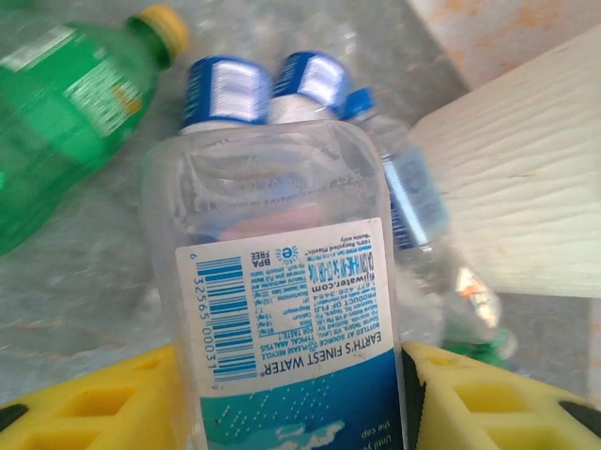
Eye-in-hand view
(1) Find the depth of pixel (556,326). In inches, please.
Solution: Around 22.7in
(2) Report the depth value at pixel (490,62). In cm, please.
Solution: Around 52.1cm
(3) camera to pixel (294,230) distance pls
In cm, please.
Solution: Around 7.2cm
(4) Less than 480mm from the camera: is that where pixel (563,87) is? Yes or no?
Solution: Yes
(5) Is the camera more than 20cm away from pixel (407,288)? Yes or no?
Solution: Yes
